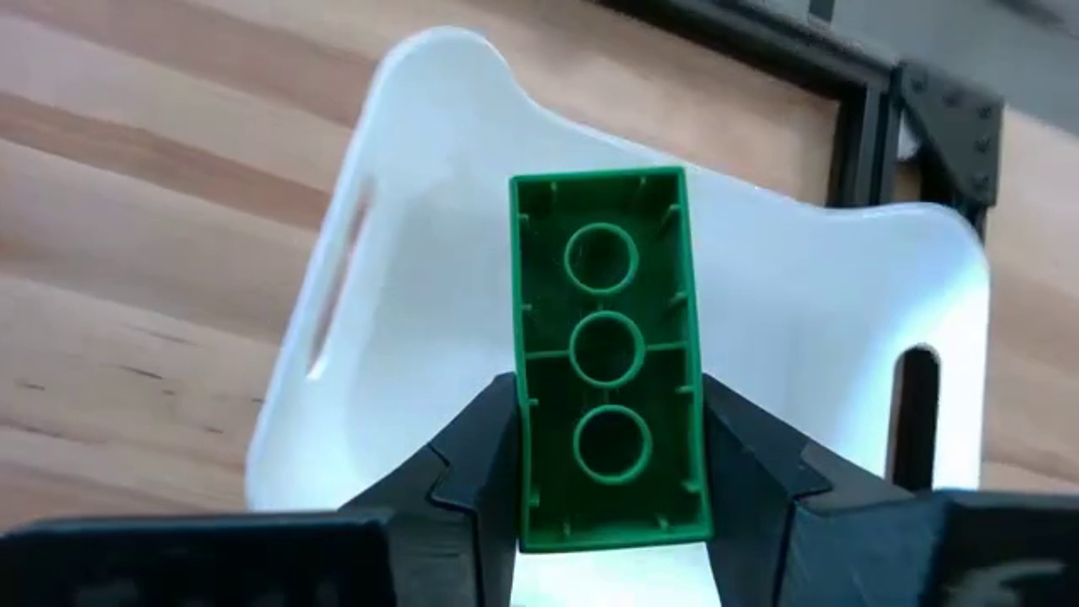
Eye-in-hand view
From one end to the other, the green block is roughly 2.5 inches.
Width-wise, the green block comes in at 1.2 inches.
